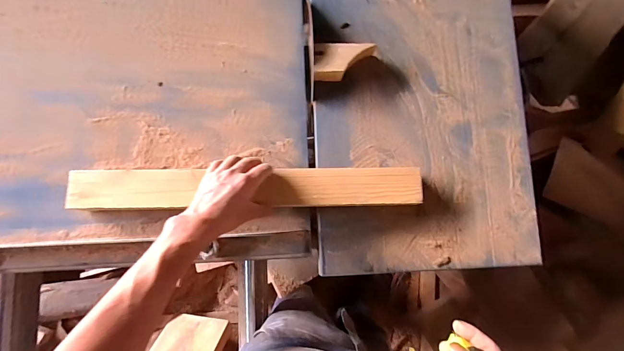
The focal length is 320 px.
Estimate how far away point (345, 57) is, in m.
0.549
